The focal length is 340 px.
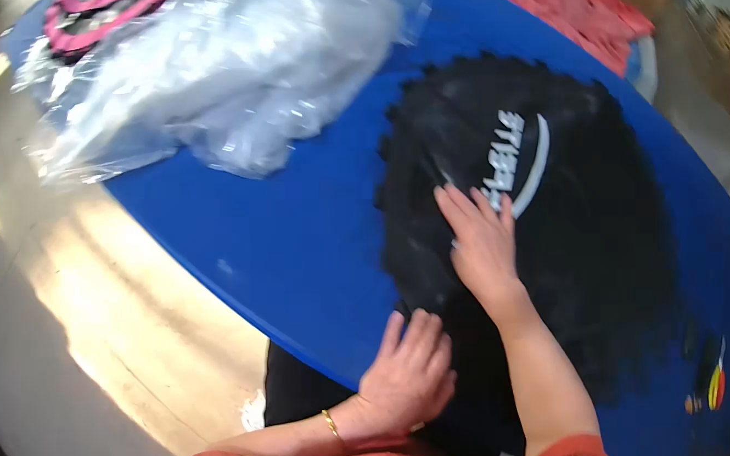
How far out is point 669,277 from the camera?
1.704ft

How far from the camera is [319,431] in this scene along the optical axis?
1.178 feet

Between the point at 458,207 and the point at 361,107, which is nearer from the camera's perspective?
the point at 458,207

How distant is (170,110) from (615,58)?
1.783 metres

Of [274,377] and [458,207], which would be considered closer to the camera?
[458,207]

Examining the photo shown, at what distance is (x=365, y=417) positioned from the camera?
14.45 inches

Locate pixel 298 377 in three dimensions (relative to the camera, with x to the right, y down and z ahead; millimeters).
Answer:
(-108, 244, 507)

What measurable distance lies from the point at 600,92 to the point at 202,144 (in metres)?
0.851

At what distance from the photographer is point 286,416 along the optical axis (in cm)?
50.2

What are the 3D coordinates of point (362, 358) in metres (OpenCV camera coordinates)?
(-0.003, 0.186, 0.456)

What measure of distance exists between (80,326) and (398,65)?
147.8cm

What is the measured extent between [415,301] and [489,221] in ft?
0.481

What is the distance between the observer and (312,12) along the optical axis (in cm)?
44.7

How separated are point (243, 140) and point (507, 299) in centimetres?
41.4

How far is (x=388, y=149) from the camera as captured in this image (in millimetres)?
511

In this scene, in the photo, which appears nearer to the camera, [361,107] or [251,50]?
[251,50]

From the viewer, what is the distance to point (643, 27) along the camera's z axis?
119.7 centimetres

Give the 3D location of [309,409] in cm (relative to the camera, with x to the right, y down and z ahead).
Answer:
(-9.0, 29.8, 49.4)

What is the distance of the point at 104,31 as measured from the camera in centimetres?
43.3

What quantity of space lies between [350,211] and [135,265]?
1.104 m

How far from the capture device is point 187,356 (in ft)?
3.328
